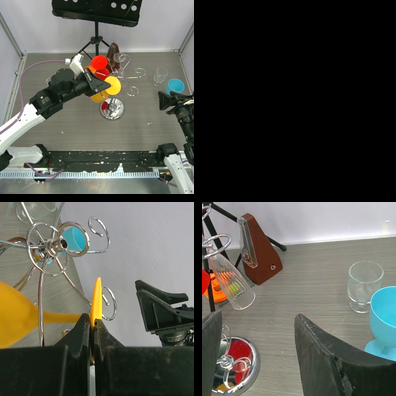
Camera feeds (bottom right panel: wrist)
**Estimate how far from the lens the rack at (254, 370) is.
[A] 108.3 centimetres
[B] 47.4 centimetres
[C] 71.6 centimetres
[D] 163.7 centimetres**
[B]

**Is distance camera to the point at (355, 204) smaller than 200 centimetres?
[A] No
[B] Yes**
[B]

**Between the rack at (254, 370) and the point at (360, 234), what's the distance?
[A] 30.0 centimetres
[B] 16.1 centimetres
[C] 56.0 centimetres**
[C]

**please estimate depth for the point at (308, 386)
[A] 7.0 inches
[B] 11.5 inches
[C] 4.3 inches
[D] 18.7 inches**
[C]

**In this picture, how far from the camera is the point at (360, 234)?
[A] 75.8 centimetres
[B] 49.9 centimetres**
[A]

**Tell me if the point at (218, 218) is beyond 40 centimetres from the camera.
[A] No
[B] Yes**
[B]

